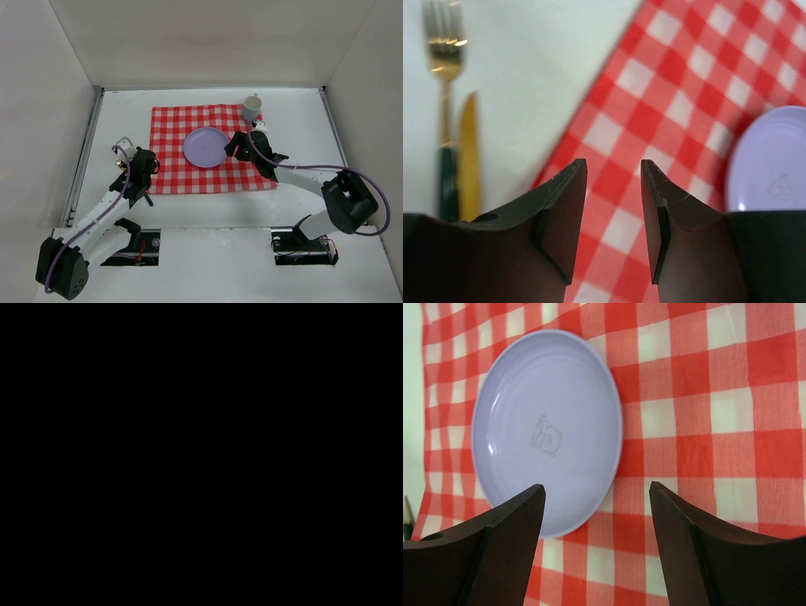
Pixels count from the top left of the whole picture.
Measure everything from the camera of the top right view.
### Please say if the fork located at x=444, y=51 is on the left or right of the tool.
left

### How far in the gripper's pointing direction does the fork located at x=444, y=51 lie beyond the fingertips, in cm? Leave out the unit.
10.3

